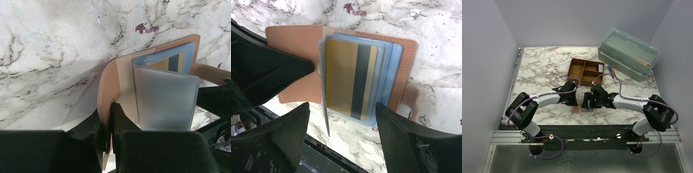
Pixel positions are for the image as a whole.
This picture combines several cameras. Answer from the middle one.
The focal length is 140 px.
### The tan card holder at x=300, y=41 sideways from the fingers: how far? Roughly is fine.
Left 5cm

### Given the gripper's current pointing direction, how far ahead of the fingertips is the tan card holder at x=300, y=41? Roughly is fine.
6cm

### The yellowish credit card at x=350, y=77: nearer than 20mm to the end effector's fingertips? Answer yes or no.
No

